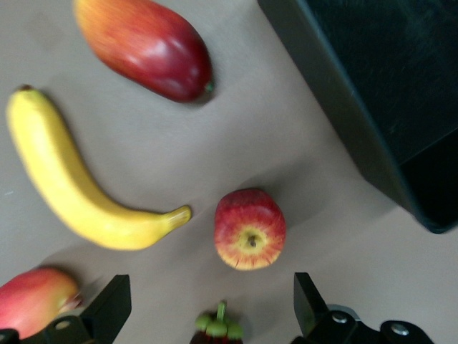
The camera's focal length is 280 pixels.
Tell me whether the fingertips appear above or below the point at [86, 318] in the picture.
Above.
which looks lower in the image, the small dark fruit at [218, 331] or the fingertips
The small dark fruit at [218, 331].
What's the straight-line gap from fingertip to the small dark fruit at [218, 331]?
6.3 inches.
